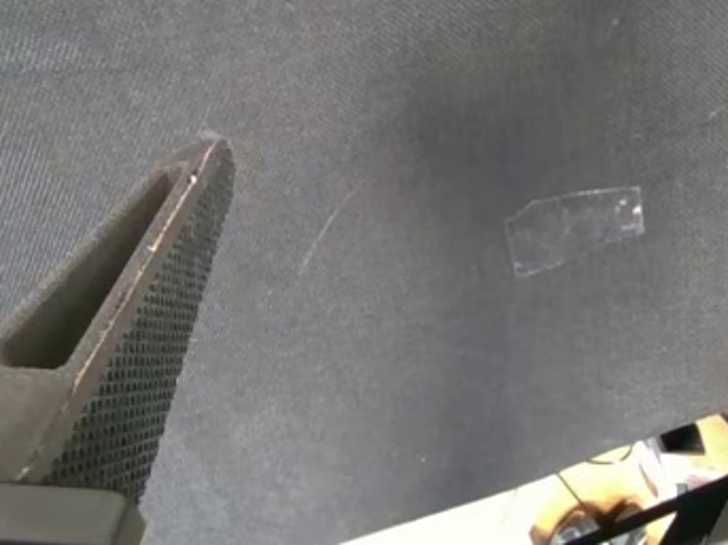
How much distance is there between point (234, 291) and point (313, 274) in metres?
0.033

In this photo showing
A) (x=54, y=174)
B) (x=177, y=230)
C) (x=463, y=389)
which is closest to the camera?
(x=177, y=230)

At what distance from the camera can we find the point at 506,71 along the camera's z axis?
245 mm

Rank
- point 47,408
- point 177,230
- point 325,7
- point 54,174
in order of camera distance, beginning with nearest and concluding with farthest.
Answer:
point 47,408, point 177,230, point 325,7, point 54,174

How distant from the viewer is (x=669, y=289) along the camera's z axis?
302 mm

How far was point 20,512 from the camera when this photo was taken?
2.54 inches

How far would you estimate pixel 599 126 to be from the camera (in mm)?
258

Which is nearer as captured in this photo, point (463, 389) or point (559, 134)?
point (559, 134)

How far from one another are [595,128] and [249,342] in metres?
0.167

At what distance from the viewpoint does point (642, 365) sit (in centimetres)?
32.3

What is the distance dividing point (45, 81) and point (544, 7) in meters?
0.173

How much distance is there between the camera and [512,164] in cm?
26.4

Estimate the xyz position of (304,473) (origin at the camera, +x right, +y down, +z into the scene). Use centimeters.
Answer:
(-2.8, 9.8, 34.0)

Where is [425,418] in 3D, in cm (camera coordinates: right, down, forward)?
(3.0, 7.0, 32.8)

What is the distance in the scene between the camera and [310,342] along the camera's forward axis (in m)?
0.301

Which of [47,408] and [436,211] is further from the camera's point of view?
[436,211]

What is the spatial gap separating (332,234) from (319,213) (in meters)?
0.010

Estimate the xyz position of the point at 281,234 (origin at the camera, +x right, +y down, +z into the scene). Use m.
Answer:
(-0.032, -0.015, 0.272)

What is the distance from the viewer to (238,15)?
22.9 cm

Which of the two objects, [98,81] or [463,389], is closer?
[98,81]

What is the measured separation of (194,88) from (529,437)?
0.749 feet

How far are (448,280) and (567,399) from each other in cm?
9.6

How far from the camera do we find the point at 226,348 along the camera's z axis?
0.980 ft
